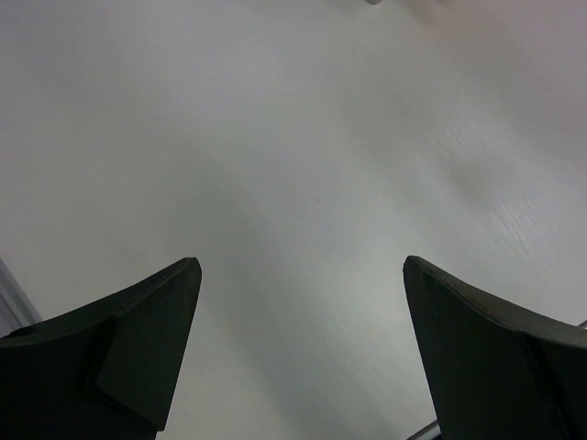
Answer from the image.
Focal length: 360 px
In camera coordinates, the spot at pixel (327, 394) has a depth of 0.398 m.
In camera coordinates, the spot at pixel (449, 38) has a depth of 0.384 m.
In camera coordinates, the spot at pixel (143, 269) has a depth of 0.412 m.
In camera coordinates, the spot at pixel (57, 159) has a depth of 0.418 m.
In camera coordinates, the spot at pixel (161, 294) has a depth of 0.110 m.
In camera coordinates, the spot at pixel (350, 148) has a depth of 0.393 m.
